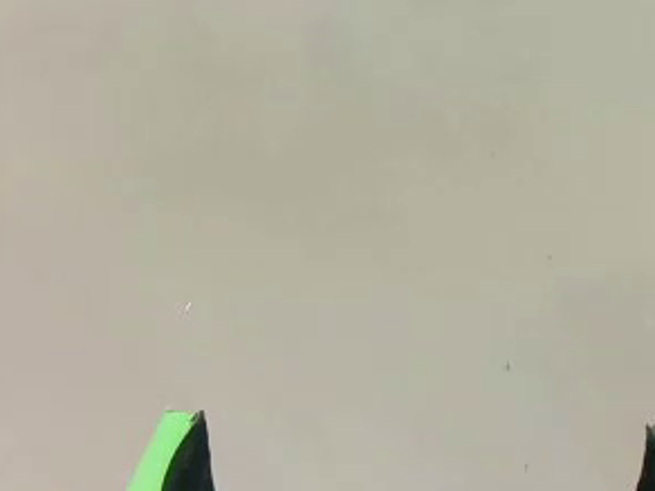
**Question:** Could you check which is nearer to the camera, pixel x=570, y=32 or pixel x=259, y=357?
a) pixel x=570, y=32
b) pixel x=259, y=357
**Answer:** b)

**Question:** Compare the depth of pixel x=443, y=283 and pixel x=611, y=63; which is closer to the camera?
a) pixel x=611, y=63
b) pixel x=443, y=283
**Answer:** b)

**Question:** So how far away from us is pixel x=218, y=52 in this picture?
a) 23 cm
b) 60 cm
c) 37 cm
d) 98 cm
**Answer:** b)

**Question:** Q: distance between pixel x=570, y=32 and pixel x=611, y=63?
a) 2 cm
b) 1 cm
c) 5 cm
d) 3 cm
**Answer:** c)

